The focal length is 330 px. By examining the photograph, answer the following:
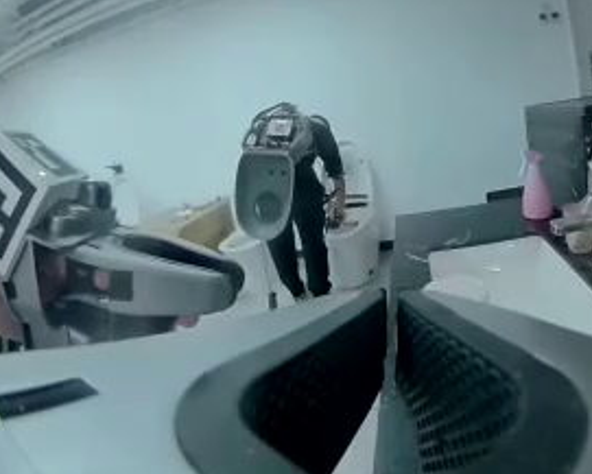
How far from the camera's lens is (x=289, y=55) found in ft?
7.875

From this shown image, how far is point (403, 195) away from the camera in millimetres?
2562

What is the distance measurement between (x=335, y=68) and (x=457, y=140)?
115.1cm

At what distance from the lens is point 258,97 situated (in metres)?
2.601

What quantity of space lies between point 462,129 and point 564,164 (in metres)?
1.541

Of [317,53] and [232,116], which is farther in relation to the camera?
[232,116]

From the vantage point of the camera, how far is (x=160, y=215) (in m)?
2.974

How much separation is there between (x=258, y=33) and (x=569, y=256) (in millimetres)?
2674

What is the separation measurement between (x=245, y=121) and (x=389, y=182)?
1311 mm

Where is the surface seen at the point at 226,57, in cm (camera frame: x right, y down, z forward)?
(-66.5, -144.9, 256.1)

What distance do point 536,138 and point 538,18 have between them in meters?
1.676

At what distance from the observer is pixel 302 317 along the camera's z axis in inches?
4.07

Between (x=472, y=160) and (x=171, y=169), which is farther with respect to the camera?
(x=171, y=169)

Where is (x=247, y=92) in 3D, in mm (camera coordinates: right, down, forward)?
(-446, -1158, 2615)

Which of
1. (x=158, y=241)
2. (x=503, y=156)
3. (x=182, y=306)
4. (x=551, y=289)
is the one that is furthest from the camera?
(x=503, y=156)

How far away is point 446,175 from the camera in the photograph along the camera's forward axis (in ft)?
7.885

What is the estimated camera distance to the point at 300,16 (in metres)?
2.252

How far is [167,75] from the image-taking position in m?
2.780

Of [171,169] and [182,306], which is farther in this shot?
[171,169]

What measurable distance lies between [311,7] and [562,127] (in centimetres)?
219.6

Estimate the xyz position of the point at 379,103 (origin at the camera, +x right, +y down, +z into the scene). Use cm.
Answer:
(61.7, -101.2, 233.9)

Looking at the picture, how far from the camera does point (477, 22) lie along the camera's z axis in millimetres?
1860

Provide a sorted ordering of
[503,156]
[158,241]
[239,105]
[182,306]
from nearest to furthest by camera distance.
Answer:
1. [182,306]
2. [158,241]
3. [503,156]
4. [239,105]
